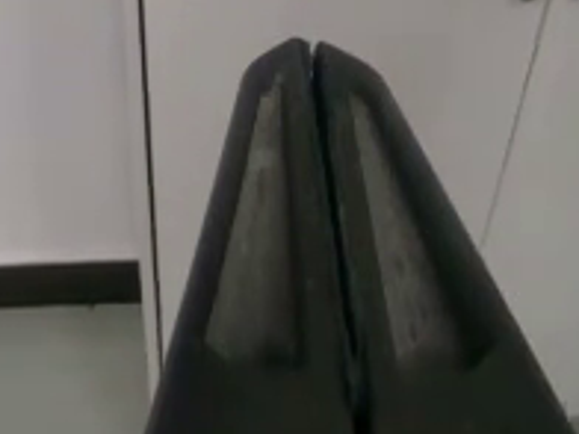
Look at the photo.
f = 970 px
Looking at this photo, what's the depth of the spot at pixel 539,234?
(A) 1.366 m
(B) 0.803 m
B

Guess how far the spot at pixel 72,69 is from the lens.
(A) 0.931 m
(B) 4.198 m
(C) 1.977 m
A

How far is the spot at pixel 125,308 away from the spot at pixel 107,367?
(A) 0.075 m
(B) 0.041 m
A

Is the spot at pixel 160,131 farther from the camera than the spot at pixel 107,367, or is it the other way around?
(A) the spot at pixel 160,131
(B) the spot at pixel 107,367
B

